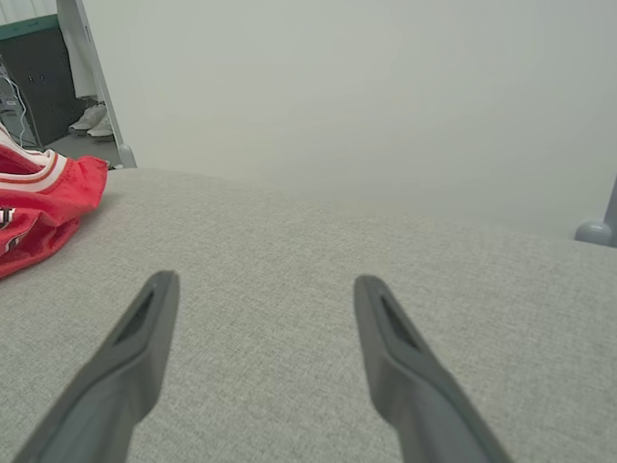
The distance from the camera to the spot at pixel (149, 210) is 44.0cm.
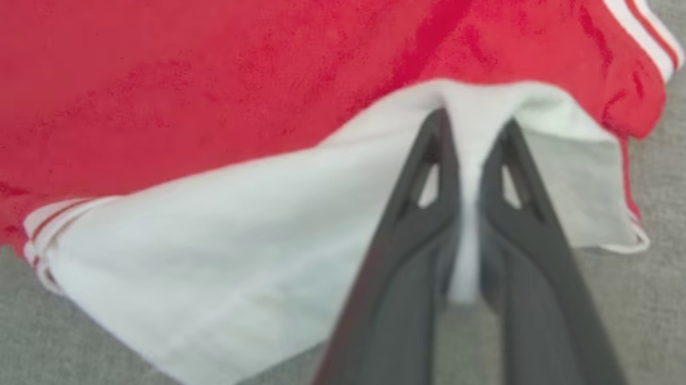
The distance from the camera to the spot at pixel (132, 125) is 20.7cm.
